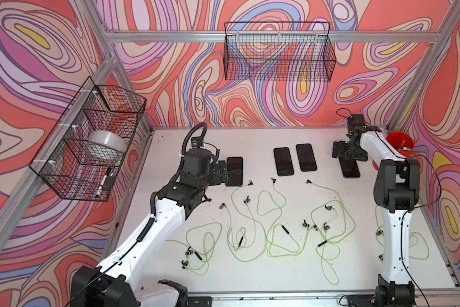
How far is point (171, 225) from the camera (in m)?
0.521
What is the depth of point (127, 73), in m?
1.024
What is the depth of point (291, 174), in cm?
105.5
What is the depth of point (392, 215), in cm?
65.5
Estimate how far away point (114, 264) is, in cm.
42.4
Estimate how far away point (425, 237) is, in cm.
88.8
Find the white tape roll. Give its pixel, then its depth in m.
(104, 143), 0.742 m
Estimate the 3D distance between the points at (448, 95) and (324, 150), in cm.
48.1
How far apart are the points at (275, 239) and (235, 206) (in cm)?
19.1
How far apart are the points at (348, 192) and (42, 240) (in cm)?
98.1
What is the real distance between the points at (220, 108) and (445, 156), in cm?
91.5
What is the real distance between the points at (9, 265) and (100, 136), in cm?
36.2
